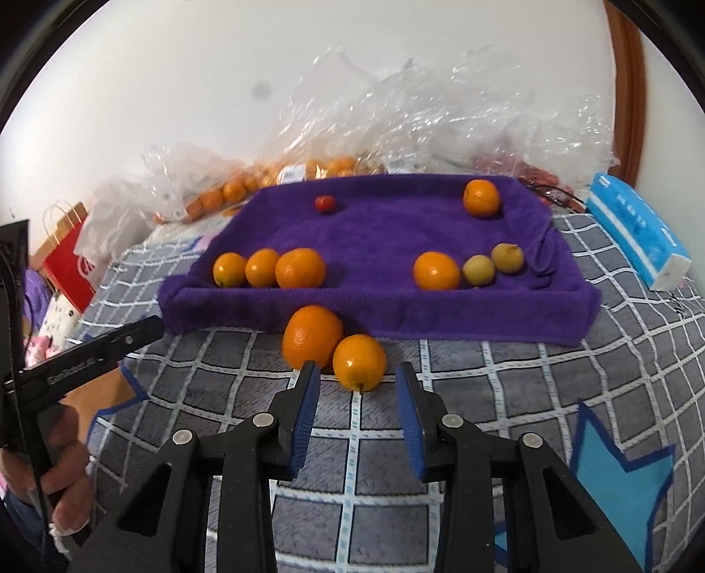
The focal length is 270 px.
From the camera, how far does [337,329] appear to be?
0.529 feet

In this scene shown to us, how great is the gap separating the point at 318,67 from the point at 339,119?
92 millimetres

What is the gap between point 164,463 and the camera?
50mm

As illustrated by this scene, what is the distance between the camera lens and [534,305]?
0.145 meters

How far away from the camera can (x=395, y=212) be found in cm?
29.0

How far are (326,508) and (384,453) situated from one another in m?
0.043

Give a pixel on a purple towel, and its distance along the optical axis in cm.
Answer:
(397, 229), 26.7 cm

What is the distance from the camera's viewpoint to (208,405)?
0.156 m

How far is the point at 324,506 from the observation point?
0.351 feet

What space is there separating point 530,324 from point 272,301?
17.2 centimetres

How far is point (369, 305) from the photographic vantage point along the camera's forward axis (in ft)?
0.545

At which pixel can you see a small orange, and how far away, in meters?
[359, 362], 0.143 meters

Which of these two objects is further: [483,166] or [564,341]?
[483,166]

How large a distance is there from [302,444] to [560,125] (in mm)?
539

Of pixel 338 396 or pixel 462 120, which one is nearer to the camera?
pixel 338 396

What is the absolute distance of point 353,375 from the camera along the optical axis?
0.142 meters

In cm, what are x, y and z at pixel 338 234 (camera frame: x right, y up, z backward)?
(-2.0, 6.8, -27.4)

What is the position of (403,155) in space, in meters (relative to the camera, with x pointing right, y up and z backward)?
(0.060, 0.188, -0.316)

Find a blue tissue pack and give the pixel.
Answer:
[635, 234]

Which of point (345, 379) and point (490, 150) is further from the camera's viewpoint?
point (490, 150)

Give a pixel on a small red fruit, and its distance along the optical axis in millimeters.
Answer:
(325, 204), 299 millimeters
